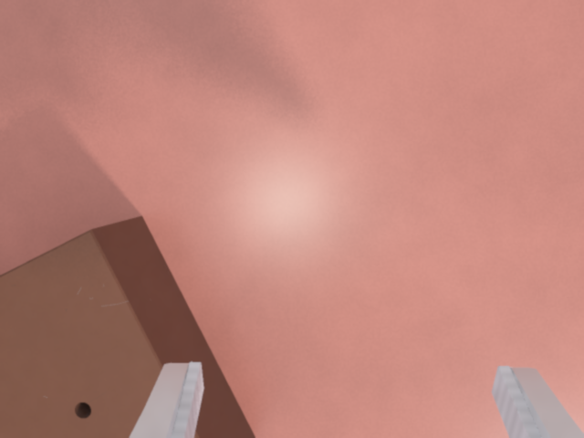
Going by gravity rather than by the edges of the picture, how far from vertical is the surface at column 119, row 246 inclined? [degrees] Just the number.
0

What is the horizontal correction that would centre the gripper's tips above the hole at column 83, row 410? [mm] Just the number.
71

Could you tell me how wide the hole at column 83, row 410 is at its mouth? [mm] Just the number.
4

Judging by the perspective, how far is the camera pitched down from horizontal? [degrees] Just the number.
84

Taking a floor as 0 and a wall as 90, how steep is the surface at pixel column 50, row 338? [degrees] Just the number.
0

